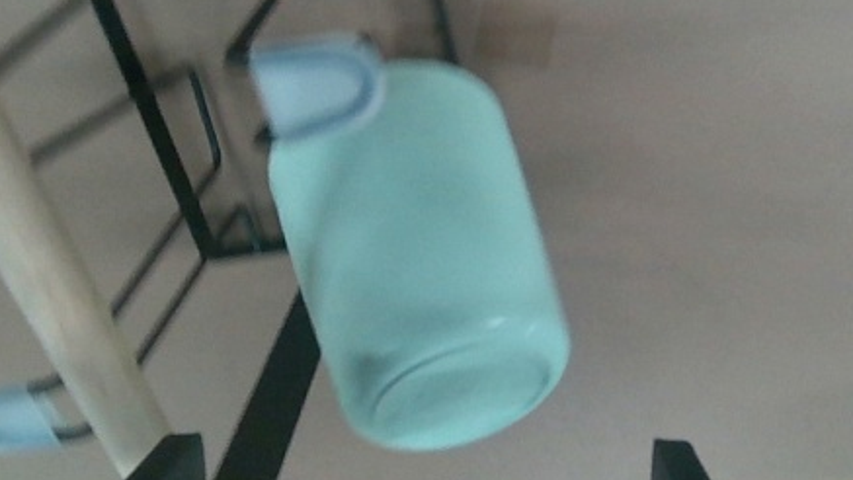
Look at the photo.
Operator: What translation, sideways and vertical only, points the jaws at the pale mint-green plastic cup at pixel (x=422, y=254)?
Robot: Left 0.6 cm; up 3.5 cm.
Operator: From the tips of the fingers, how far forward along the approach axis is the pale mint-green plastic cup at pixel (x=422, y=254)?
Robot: About 4.4 cm.
